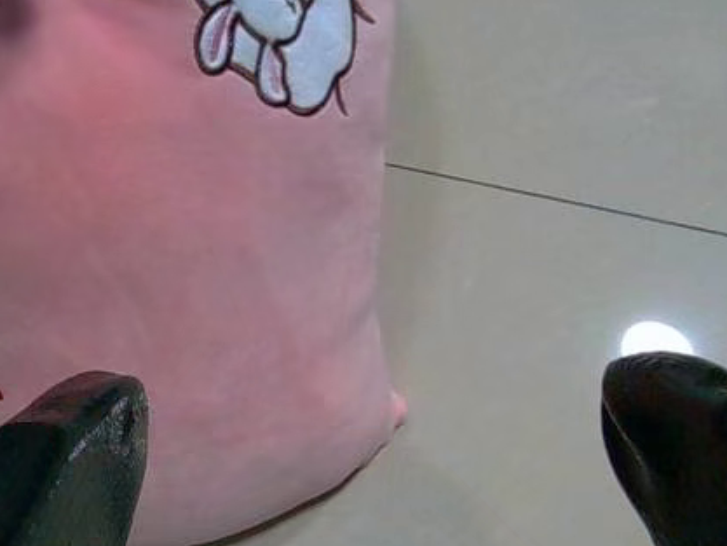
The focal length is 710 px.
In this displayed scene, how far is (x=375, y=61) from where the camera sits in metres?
0.294

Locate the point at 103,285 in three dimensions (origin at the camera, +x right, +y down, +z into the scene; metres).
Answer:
(-0.106, 0.005, 0.282)

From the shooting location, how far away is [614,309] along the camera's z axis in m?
0.528

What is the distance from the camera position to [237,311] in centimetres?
31.2

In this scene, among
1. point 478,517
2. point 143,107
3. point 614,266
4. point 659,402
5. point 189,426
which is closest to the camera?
point 659,402

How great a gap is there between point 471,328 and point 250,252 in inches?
9.97

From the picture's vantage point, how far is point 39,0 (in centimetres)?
22.6

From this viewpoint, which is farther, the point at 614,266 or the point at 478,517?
the point at 614,266

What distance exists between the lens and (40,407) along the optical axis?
82 mm

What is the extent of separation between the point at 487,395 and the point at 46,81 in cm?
34.7

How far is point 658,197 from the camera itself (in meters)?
0.590

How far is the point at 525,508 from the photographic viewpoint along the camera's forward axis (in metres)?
0.443

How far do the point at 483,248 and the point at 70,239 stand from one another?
1.155 ft

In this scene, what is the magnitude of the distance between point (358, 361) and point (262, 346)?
0.250ft

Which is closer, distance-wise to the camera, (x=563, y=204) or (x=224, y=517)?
(x=224, y=517)

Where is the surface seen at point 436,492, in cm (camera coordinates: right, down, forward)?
(4.6, 14.1, 44.6)

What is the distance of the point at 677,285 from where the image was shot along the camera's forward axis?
544 mm

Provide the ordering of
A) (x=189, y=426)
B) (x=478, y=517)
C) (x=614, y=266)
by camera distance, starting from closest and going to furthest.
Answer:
(x=189, y=426)
(x=478, y=517)
(x=614, y=266)

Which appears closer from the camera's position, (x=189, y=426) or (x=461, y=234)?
(x=189, y=426)

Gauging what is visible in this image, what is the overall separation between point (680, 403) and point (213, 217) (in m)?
0.222

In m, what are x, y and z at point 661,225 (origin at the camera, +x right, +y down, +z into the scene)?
(0.235, -0.036, 0.575)

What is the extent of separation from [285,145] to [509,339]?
0.281 metres

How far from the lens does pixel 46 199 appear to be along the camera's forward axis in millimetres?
256
